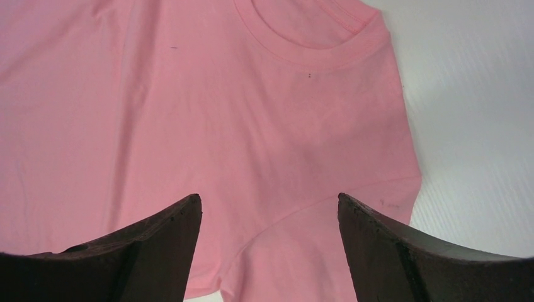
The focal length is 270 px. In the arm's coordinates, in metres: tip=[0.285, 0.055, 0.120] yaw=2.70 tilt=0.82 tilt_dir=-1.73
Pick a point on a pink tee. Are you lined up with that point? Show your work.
Pink tee: pixel (227, 100)
Where the gripper would land if it went straight down: (302, 180)
Offset right in the picture ≈ -0.072 m
Offset up in the picture ≈ 0.074 m
Picture right, in the arm's axes = (cos(yaw), sin(yaw)) = (cos(2.70), sin(2.70)) = (-0.904, 0.427)
Picture up, in the arm's axes = (-sin(yaw), cos(yaw)) = (-0.427, -0.904)
Move = offset right · picture right + offset up · picture up = -0.072 · (-0.904, 0.427) + 0.074 · (-0.427, -0.904) = (0.033, -0.098) m
Target = tip + move = (0.285, 0.055) + (0.033, -0.098) = (0.318, -0.043) m
Distance to move = √(0.033² + (-0.098)²) = 0.103 m
Lined up (within 0.02 m)? 0.103 ≥ 0.02, so no
